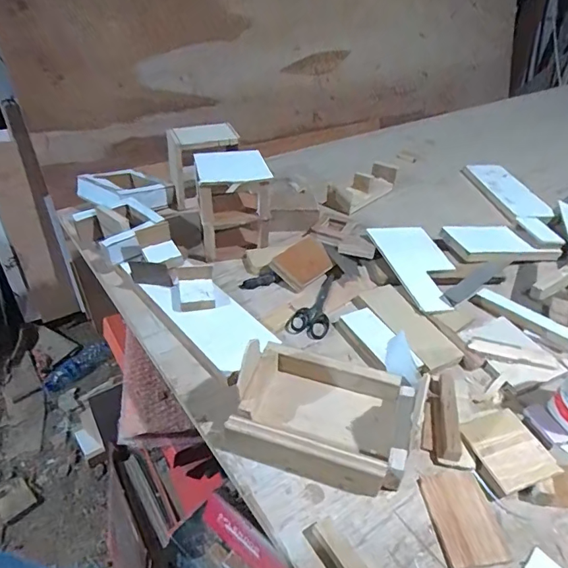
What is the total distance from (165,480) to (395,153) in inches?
39.59

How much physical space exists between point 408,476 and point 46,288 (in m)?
1.584

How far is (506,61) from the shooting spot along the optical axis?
2.348 metres

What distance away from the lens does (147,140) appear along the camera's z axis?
4.904 ft

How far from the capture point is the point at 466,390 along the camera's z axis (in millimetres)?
584

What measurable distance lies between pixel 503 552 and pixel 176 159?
0.809 metres

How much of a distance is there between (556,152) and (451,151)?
31.6cm

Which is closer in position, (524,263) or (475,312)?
(475,312)

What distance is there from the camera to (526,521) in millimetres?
456

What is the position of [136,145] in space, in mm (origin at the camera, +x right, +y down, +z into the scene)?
(-494, -465, 1493)

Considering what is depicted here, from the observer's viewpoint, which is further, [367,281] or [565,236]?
[565,236]

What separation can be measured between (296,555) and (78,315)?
1.518m

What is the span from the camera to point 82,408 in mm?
1425

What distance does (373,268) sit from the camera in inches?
30.44

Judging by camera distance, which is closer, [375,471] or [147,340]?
[375,471]

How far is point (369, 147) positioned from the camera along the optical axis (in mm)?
1198

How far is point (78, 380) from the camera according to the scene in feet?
4.977

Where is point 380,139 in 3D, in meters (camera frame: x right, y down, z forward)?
(0.261, -0.391, 1.205)

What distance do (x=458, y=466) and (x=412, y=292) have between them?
27.3cm

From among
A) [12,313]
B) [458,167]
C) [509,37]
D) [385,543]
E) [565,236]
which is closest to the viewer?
[385,543]

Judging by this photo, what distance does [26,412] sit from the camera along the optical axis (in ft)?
4.718

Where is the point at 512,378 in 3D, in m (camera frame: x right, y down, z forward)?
(0.299, 0.123, 0.581)

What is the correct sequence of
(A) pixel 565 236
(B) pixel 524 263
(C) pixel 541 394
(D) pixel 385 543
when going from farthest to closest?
1. (A) pixel 565 236
2. (B) pixel 524 263
3. (C) pixel 541 394
4. (D) pixel 385 543
